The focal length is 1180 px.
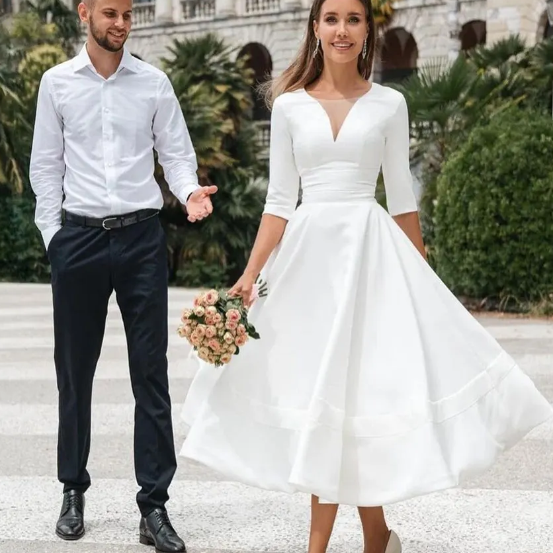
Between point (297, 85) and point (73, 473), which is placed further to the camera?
point (73, 473)

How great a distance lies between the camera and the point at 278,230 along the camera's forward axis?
12.5ft

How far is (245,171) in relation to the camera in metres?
27.6

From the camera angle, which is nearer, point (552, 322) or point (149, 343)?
point (149, 343)

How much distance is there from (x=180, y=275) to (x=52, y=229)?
21.8 m

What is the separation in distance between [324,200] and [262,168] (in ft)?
83.6

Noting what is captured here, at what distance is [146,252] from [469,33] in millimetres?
36502

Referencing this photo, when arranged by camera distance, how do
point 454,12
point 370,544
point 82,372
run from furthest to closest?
point 454,12 → point 82,372 → point 370,544

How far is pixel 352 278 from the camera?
359cm

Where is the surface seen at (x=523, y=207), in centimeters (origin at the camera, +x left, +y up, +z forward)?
(-283, 79, 1353)

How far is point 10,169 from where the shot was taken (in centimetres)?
2572

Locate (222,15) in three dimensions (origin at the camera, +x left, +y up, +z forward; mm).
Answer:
(2056, 9957, 45339)

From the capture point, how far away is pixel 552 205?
44.0ft

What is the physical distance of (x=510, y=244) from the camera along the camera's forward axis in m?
13.7

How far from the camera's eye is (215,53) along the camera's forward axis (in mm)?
28355

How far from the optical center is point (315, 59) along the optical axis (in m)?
3.88

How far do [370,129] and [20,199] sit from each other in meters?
22.9

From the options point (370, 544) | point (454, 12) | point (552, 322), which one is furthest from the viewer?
point (454, 12)

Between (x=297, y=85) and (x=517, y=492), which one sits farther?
(x=517, y=492)

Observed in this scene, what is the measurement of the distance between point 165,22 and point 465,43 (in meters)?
13.1

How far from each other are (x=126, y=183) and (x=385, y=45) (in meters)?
37.9

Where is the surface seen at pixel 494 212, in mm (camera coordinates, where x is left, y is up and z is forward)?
(-2533, 750, 13722)

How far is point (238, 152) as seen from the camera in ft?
93.5
